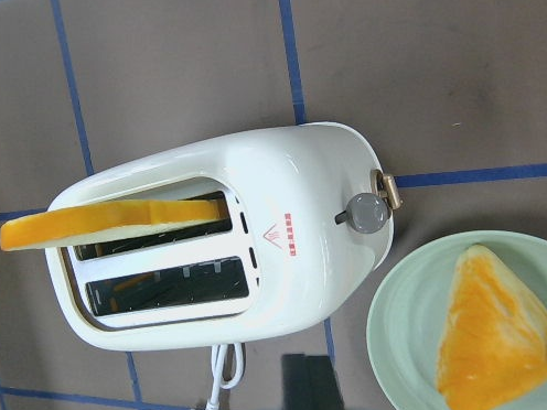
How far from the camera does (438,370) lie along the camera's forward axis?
418mm

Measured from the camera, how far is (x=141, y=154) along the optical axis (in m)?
0.523

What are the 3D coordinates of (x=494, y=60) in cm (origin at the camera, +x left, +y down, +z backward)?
(-16.3, -10.7, -37.9)

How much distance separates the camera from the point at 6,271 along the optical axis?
64.7 centimetres

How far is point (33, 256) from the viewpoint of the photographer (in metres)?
0.621

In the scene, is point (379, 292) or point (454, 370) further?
point (379, 292)

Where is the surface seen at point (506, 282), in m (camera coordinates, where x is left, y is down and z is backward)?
(-0.173, 0.058, -0.382)

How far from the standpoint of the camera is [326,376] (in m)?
0.141

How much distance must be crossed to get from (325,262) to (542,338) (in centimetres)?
19.3

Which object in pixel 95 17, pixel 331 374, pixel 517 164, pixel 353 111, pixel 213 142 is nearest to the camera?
pixel 331 374

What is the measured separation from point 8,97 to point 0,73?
0.028m

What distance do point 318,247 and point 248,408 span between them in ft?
1.052

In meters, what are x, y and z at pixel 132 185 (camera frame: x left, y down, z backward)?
(0.091, -0.013, -0.333)

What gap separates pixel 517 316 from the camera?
37.5cm

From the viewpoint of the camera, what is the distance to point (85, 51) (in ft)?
1.704

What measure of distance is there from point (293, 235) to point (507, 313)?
191 millimetres

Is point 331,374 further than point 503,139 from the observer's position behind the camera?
No

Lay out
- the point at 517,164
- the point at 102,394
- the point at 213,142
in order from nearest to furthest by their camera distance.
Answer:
the point at 213,142, the point at 517,164, the point at 102,394

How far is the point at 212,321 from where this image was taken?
326mm

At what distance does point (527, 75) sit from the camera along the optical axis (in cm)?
37.3

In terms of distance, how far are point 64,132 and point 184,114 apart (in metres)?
0.155

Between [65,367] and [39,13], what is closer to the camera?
[39,13]

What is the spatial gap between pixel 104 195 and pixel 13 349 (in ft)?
1.478
